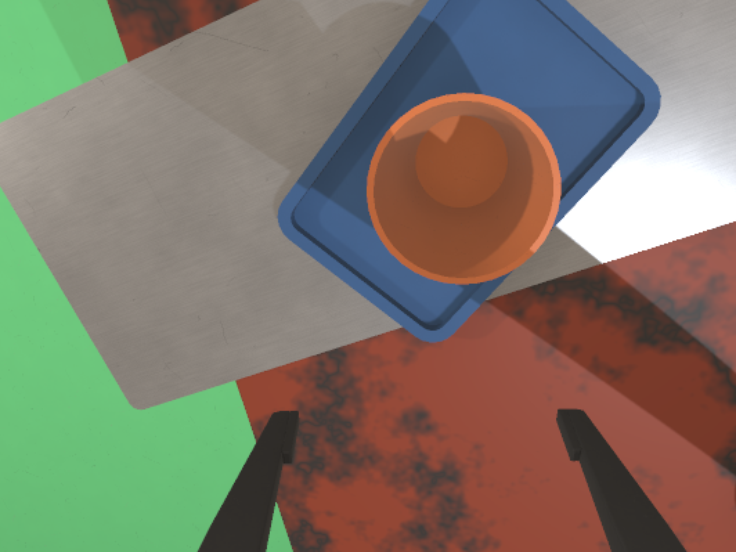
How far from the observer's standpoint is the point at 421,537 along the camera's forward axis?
43.2cm

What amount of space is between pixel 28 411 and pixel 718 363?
146.2 cm

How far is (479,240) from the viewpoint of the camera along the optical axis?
293 millimetres

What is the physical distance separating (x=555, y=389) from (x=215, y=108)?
27.2cm

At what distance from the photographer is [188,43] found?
0.34m

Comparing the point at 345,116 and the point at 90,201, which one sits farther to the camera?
the point at 90,201

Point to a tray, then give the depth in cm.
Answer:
[472,50], 31.2 cm

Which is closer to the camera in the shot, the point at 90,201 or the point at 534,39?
the point at 534,39

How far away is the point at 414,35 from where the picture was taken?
30.6 centimetres

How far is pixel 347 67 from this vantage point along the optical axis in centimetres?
32.7

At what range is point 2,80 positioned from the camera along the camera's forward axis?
1.13 meters

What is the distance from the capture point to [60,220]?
1.262 feet

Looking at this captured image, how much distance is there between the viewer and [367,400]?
0.40m

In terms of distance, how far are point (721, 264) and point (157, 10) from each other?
0.35 meters

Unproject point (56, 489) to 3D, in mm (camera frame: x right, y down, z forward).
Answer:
(-755, 517, 1460)

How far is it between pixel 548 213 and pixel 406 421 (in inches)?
8.03

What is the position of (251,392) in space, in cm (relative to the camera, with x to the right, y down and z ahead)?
(-8.0, 8.0, 41.0)

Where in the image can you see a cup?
(464,188)
